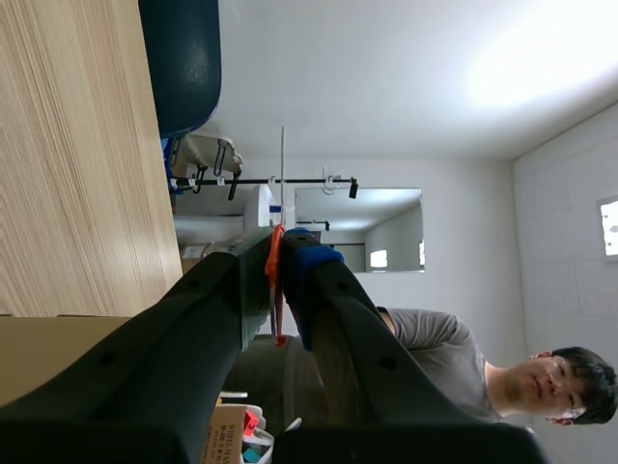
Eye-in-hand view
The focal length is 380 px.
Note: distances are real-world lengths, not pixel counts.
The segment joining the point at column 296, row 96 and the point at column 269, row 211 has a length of three feet.
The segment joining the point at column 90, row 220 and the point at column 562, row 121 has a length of eight feet.
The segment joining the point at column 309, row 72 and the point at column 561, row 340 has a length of seven feet.
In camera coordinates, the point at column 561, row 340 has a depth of seven feet.
